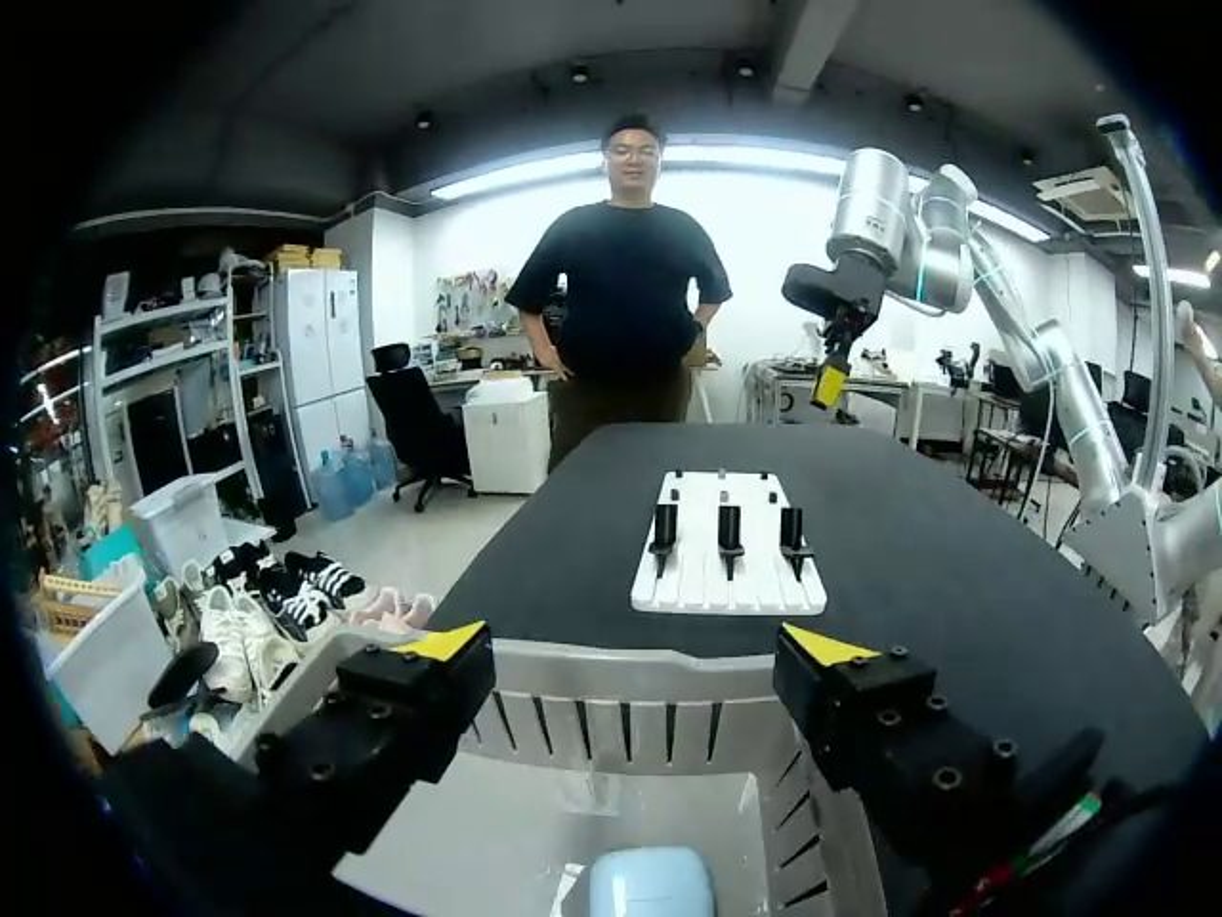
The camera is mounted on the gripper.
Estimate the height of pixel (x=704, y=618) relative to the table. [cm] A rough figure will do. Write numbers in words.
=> Zero centimetres
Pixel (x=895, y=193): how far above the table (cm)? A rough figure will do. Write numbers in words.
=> Forty-one centimetres
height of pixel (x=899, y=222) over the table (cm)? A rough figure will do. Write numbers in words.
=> Thirty-seven centimetres
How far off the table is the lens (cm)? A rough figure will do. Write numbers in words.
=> Twenty centimetres
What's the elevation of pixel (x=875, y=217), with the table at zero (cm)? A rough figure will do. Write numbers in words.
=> Thirty-six centimetres
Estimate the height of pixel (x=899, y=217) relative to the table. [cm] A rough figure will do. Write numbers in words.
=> Thirty-seven centimetres
